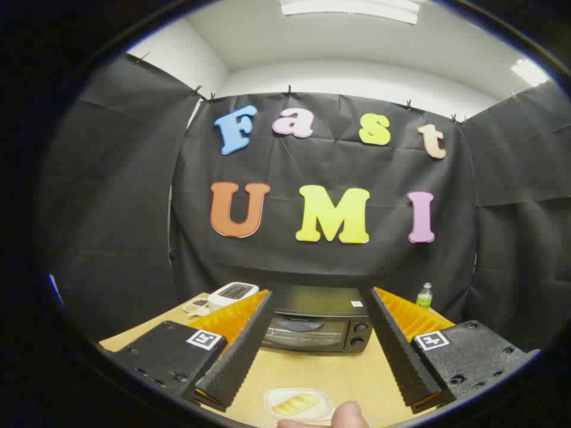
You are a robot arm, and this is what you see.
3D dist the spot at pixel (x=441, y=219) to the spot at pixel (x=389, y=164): 45.3 cm
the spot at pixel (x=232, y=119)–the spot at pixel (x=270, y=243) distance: 87.2 cm
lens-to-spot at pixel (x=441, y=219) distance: 77.0 cm
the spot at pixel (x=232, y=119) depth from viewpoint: 100.9 cm
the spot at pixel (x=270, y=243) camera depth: 88.7 cm
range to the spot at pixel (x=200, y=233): 92.6 cm
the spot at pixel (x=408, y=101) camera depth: 91.4 cm
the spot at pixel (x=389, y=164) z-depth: 88.6 cm
